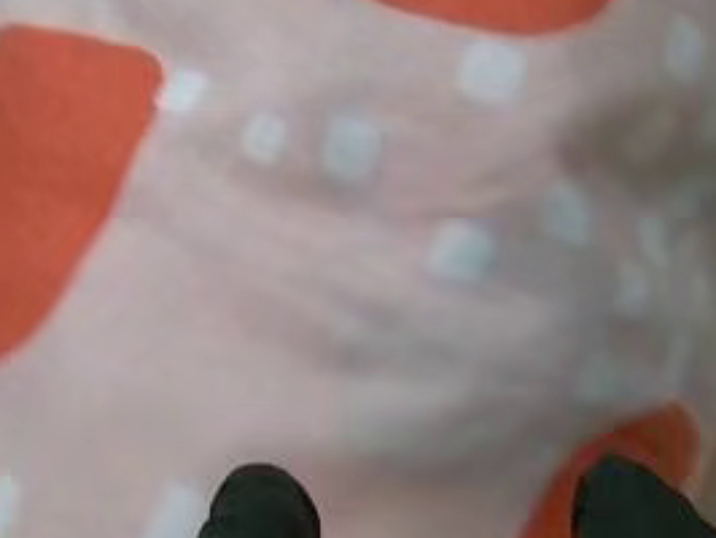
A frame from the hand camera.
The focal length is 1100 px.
<question>How far away does the surface at (281, 92) sit from the point where this was shot in centimeters? No need to be exact.</question>
<answer>15</answer>
<question>Where along the depth axis is the surface at (448, 111), counting from the camera in centimeters? No need to be exact.</question>
<answer>15</answer>
<question>How far are the surface at (448, 111) and the surface at (580, 353) from each other in centimeters? No need to be exact.</question>
<answer>4</answer>
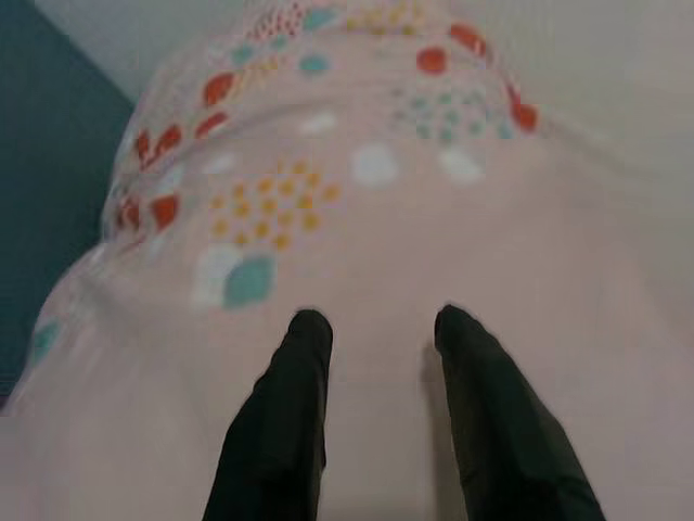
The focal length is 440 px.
<question>How far away does the surface at (489, 251) sit from the point where this was shot in centimeters? No need to be exact.</question>
<answer>16</answer>
<question>Where along the depth axis is the surface at (107, 495), counting from the camera in centimeters? No need to be exact.</question>
<answer>14</answer>
<question>How far are the surface at (246, 466) and the surface at (251, 198) from each other in centimeters? No need to be exact.</question>
<answer>15</answer>
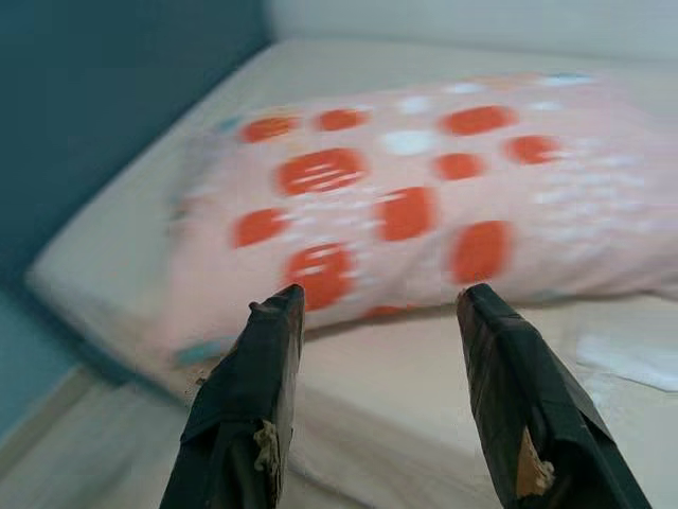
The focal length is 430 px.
<question>How far away does the surface at (362, 400) sit from the point where this was shot in centimeters? No need to be exact.</question>
<answer>46</answer>
<question>Where along the depth axis is the surface at (267, 188), counting from the camera in centimeters? No need to be exact.</question>
<answer>46</answer>
<question>How far are the surface at (355, 186) and the surface at (459, 17) from each other in centimeters? No need to be exact.</question>
<answer>70</answer>
